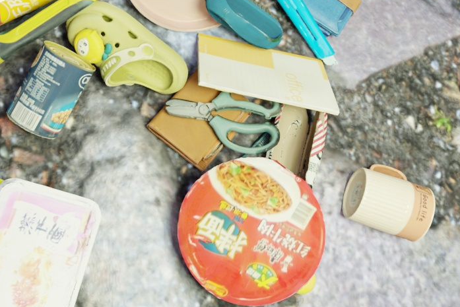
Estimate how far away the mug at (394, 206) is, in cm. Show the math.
Edge pixels: (345, 185), (434, 215)
Actual size ≈ 13.8 cm
Size in pixels = √((434 − 345)² + (215 − 185)²) = 94 px
Focal length ≈ 610 px
Depth = focal length × actual size / size in pixels = 610 × 13.8 / 94 = 89.6 cm
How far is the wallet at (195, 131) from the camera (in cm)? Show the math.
Edge pixels: (219, 91), (172, 149)
Actual size ≈ 10.9 cm
Size in pixels = √((219 − 172)² + (149 − 91)²) = 75 px
Depth = focal length × actual size / size in pixels = 610 × 10.9 / 75 = 88.7 cm
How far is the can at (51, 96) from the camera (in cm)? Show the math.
Edge pixels: (73, 51), (28, 132)
Actual size ≈ 12.2 cm
Size in pixels = √((73 − 28)² + (132 − 51)²) = 93 px
Depth = focal length × actual size / size in pixels = 610 × 12.2 / 93 = 80.0 cm
